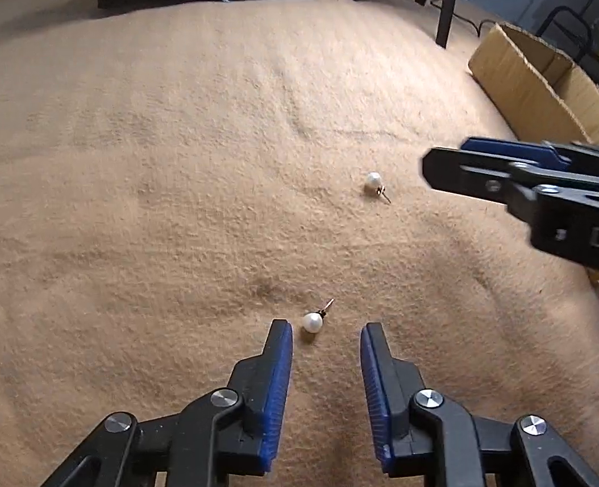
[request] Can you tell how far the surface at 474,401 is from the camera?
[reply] Its depth is about 5.6 inches.
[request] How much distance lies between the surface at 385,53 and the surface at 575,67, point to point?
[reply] Roughly 10.7 inches in a straight line.
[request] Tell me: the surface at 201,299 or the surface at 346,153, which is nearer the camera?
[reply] The surface at 201,299, it seems.
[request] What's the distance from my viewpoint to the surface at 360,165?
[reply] Estimated at 7.8 inches.
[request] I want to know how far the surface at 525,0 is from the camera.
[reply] The camera is 54.9 inches from the surface at 525,0.
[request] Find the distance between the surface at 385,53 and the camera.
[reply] I'd estimate 10.9 inches.
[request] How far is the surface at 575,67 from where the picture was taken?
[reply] Somewhere near 11.5 inches.
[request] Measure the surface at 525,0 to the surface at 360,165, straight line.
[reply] Somewhere around 89.8 inches.
